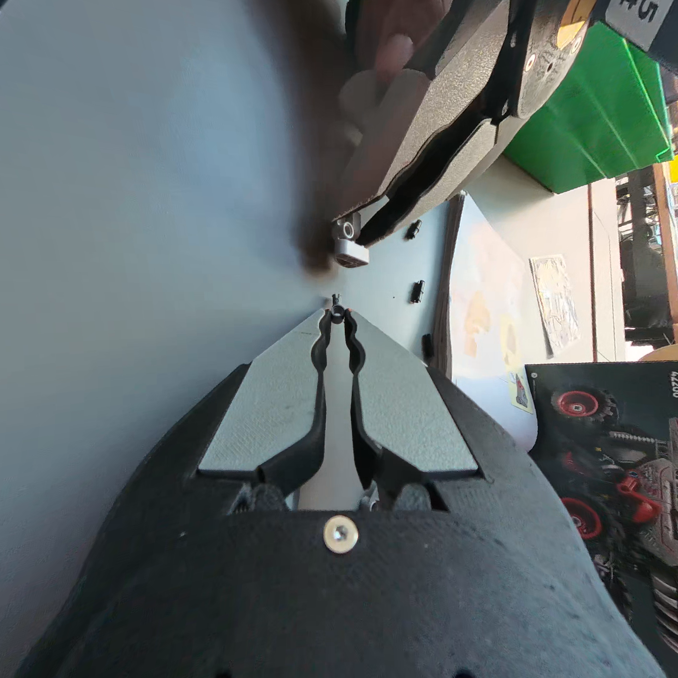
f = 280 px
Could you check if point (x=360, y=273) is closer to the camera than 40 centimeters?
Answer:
yep
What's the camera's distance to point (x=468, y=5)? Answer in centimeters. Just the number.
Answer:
10.0
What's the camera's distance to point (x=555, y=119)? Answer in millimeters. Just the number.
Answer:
244
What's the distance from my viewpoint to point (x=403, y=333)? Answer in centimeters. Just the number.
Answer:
18.7
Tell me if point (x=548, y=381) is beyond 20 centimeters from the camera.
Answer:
yep
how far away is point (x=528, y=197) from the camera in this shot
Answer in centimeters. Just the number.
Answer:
33.3
